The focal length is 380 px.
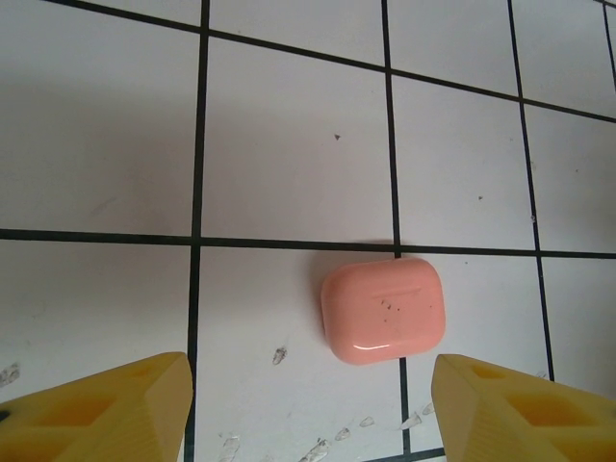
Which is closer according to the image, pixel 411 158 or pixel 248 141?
pixel 248 141

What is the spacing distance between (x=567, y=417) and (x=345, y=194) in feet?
0.45

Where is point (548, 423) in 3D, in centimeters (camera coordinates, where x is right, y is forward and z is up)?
(4.3, 6.7, -3.4)

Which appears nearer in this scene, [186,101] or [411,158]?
[186,101]

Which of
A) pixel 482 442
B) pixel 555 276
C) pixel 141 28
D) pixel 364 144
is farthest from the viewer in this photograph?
pixel 555 276

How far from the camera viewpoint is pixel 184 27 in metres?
0.17

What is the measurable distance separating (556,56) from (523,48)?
3.2 cm

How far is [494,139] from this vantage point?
9.11 inches

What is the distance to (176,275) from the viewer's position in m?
0.16

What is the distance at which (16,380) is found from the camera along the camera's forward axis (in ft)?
0.44

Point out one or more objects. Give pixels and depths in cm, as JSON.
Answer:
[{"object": "closed pink charging case", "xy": [383, 311], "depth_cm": 16.5}]

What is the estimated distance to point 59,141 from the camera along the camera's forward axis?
150 mm

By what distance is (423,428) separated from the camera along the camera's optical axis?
186mm

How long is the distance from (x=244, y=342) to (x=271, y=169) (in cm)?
7.9

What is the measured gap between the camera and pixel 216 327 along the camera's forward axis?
0.525 feet

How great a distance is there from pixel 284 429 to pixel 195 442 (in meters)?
0.04

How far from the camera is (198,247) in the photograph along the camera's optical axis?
162 millimetres

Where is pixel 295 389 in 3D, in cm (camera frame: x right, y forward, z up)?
(-0.4, 16.7, -6.9)
